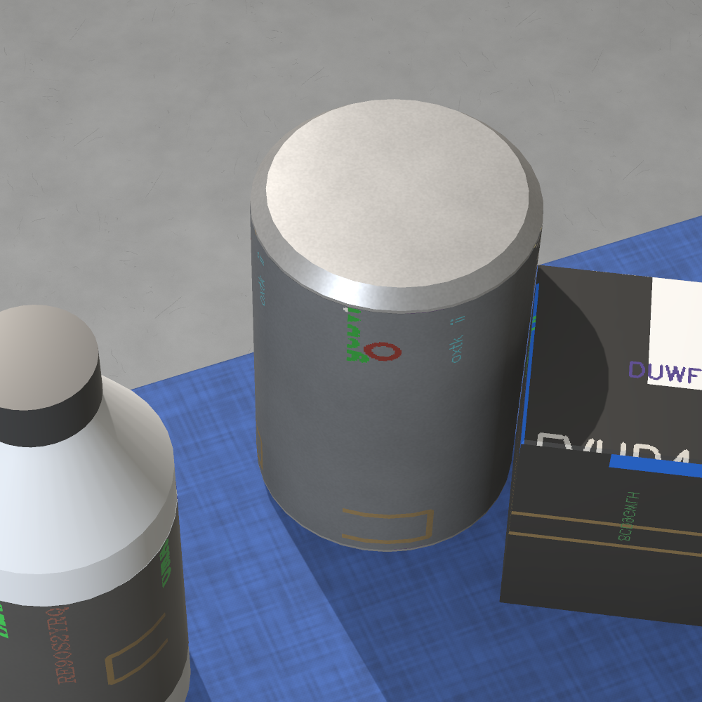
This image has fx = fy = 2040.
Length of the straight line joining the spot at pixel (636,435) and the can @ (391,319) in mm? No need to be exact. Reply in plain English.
The Euclidean distance from the spot at pixel (636,435) to the can @ (391,319) measures 70 mm.

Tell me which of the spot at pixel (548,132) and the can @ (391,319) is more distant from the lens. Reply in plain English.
Ranking the spot at pixel (548,132) and the can @ (391,319) by depth, the farther comes out as the spot at pixel (548,132).

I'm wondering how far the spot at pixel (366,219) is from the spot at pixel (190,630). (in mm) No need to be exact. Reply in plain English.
Taking depth into account, the spot at pixel (190,630) and the spot at pixel (366,219) are 129 mm apart.

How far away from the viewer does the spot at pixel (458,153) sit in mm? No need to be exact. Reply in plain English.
From the viewpoint of this photo, the spot at pixel (458,153) is 521 mm away.

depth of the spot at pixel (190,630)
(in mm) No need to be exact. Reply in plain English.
The spot at pixel (190,630) appears at a camera distance of 556 mm.

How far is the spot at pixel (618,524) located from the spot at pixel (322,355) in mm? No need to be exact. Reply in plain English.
The real-world distance between the spot at pixel (618,524) and the spot at pixel (322,355) is approximately 89 mm.

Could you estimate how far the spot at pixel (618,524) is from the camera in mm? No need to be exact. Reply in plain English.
The range from the camera to the spot at pixel (618,524) is 528 mm.

